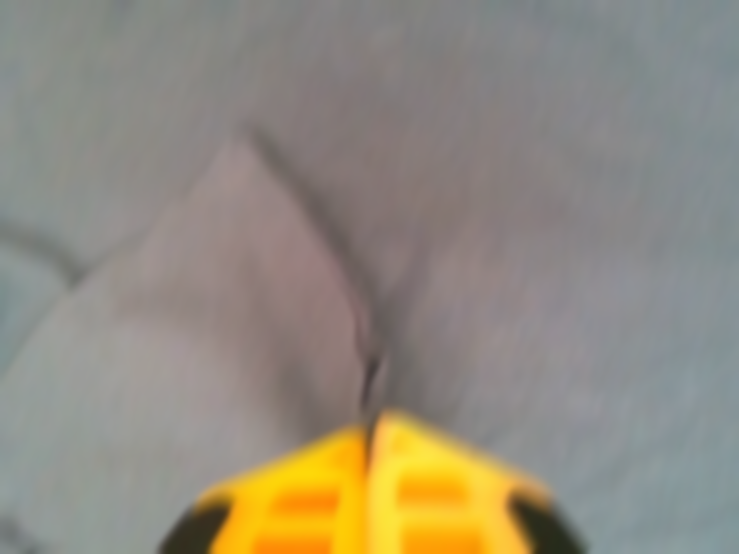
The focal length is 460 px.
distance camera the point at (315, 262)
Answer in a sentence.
The camera is 6.4 in from the point at (315, 262).
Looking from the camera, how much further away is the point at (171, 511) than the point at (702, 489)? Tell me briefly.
Roughly 1.0 in.
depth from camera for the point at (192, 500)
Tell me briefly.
Roughly 7.2 in from the viewpoint.
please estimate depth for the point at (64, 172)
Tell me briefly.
Approximately 7.2 in.
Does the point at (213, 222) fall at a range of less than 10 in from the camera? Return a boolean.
True
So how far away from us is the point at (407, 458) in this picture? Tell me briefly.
About 3.0 in from the camera.
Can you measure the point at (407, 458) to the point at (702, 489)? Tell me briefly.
5.9 in
